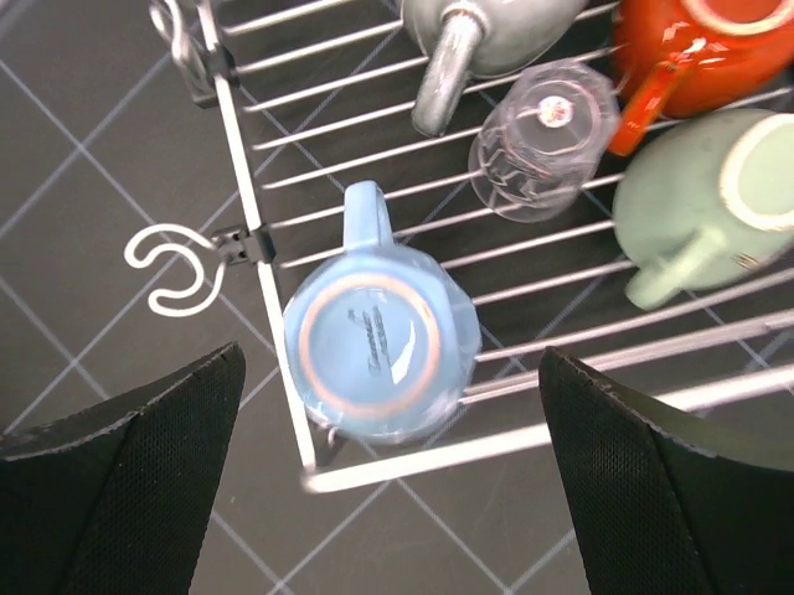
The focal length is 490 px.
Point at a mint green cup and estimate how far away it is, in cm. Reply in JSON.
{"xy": [707, 197], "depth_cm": 20.8}
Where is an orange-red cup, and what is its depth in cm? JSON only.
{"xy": [695, 50], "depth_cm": 21.1}
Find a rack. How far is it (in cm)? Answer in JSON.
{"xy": [237, 141], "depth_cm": 25.5}
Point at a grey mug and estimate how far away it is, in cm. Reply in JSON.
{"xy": [478, 37], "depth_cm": 20.2}
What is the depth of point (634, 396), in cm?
10.4
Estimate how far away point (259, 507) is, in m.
0.323
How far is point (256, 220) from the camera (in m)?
0.253
